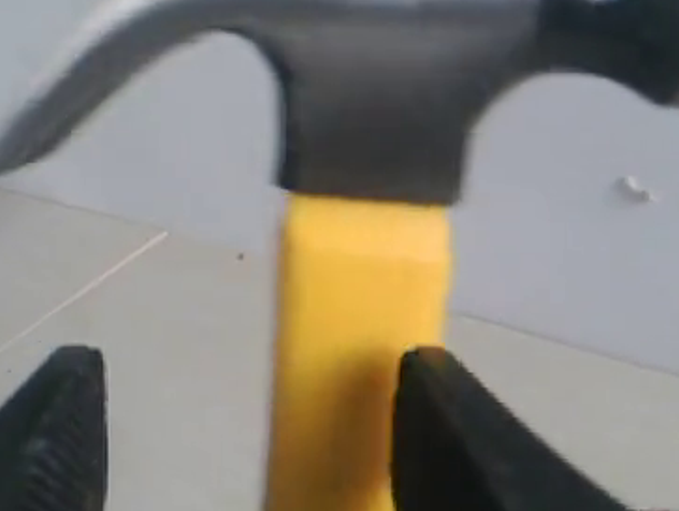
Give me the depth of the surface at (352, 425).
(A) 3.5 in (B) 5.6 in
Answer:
B
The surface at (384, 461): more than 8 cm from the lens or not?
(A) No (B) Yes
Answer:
B
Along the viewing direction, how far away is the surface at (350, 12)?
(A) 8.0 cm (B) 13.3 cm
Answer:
B
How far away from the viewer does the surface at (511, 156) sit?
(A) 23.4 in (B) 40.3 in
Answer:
A
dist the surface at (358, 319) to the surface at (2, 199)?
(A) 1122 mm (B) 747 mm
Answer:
A
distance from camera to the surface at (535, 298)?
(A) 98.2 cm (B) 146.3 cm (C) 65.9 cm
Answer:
C
